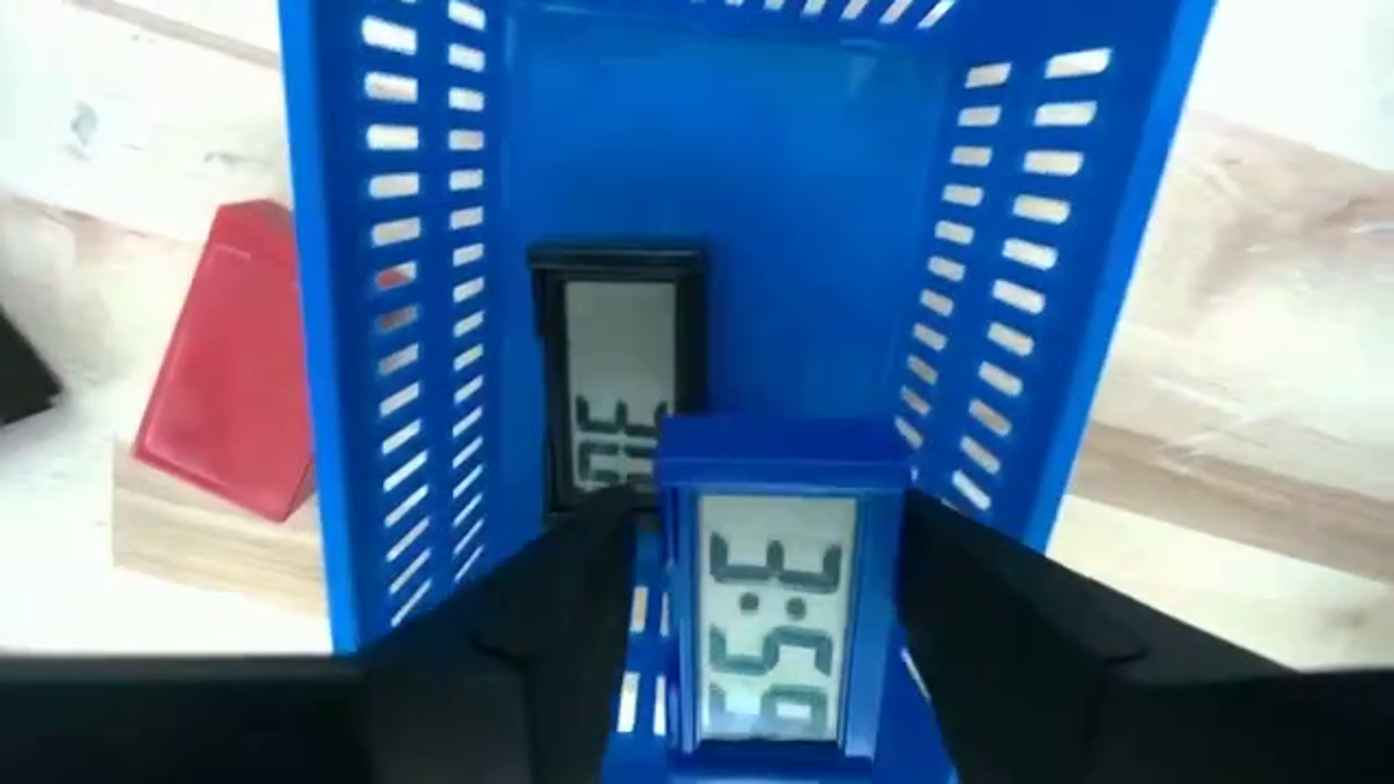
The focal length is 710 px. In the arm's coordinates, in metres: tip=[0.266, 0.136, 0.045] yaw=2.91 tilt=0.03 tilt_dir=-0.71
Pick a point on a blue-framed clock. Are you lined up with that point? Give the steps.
Blue-framed clock: pixel (778, 610)
Spot straight below the gripper: (767, 515)
Offset right in the image ≈ 0.000 m
Offset up in the image ≈ -0.005 m
Image right, in the arm's axes = (cos(yaw), sin(yaw)) = (cos(2.91), sin(2.91)) = (-0.973, 0.230)
Image up, in the arm's axes = (-sin(yaw), cos(yaw)) = (-0.230, -0.973)
Move = offset right × image right + offset up × image up = 0.000 × (-0.973, 0.230) + (-0.005) × (-0.230, -0.973) = (0.001, 0.005) m
Goal = tip + move = (0.266, 0.136) + (0.001, 0.005) = (0.267, 0.141) m
Distance to move = √(0.001² + 0.005²) = 0.005 m
Lined up (within 0.02 m)? 0.005 < 0.02, so yes
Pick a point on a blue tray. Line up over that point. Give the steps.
Blue tray: pixel (719, 131)
Spot straight below the gripper: (767, 515)
Offset right in the image ≈ -0.008 m
Offset up in the image ≈ 0.056 m
Image right, in the arm's axes = (cos(yaw), sin(yaw)) = (cos(2.91), sin(2.91)) = (-0.973, 0.230)
Image up, in the arm's axes = (-sin(yaw), cos(yaw)) = (-0.230, -0.973)
Move = offset right × image right + offset up × image up = -0.008 × (-0.973, 0.230) + 0.056 × (-0.230, -0.973) = (-0.005, -0.056) m
Goal = tip + move = (0.266, 0.136) + (-0.005, -0.056) = (0.261, 0.080) m
Distance to move = √((-0.005)² + (-0.056)²) = 0.056 m
Lined up already (within 0.02 m)? 0.056 ≥ 0.02, so no
